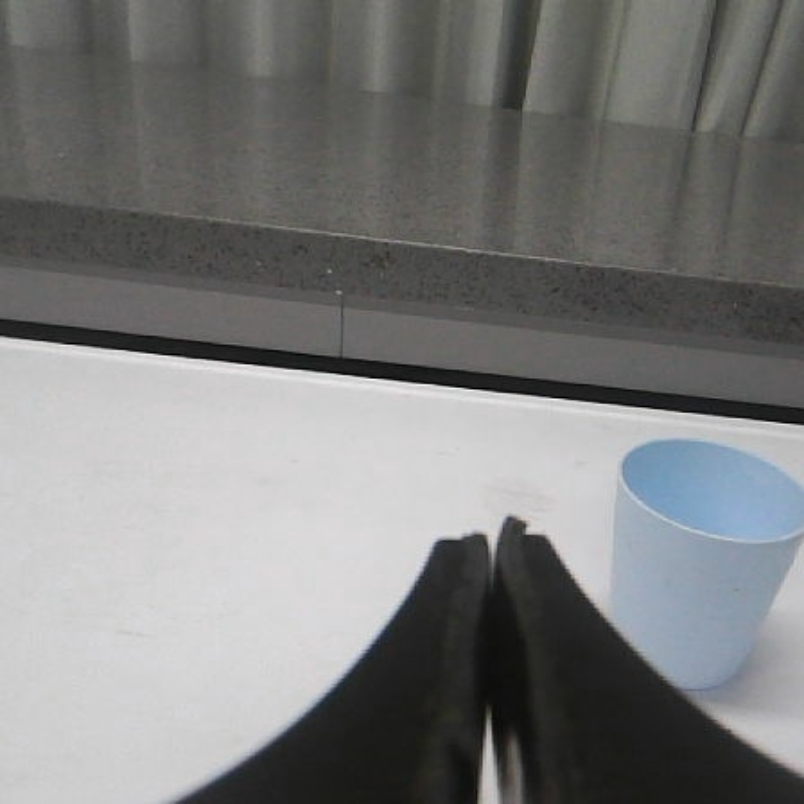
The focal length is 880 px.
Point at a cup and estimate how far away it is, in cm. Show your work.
Position in the image: (716, 593)
Endpoints: (613, 522), (774, 598)
Size in the image = √((774 - 613)² + (598 - 522)²) = 178 px
True size ≈ 6.7 cm
Depth = focal length × true size / size in the image = 880 × 6.7 / 178 = 33.1 cm
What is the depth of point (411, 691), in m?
0.08
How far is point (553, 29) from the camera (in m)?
1.07
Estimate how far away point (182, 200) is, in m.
0.58
